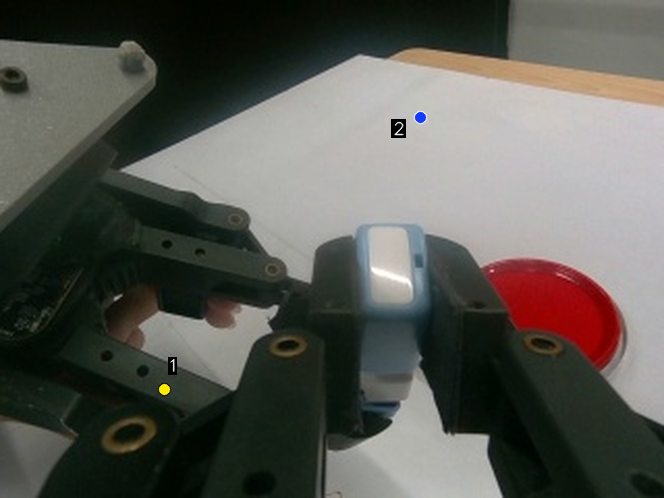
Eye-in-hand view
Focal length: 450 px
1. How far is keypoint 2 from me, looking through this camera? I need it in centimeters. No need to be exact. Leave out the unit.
42
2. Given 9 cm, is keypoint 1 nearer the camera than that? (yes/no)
no
